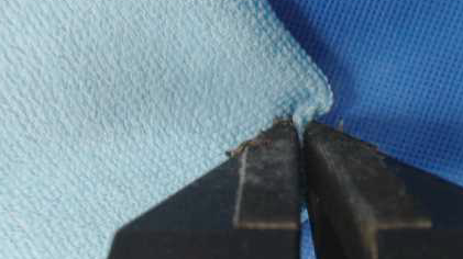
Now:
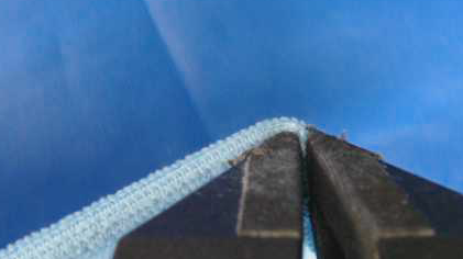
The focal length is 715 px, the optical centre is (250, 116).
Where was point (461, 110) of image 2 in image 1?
out of view
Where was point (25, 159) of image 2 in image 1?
out of view
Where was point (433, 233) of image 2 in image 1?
on the gripper
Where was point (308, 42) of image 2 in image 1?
out of view
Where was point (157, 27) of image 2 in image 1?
out of view
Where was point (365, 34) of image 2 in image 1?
out of view
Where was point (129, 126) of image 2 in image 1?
out of view
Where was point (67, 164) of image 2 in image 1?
out of view
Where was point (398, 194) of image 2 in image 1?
on the gripper
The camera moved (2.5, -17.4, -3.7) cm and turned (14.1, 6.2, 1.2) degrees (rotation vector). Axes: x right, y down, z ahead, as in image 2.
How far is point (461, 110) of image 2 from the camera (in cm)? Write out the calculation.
Match in image 1: out of view, so can't triangulate
Estimated depth ≈ 24.5 cm
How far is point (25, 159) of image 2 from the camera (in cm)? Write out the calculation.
Match in image 1: out of view, so can't triangulate
Estimated depth ≈ 22.4 cm
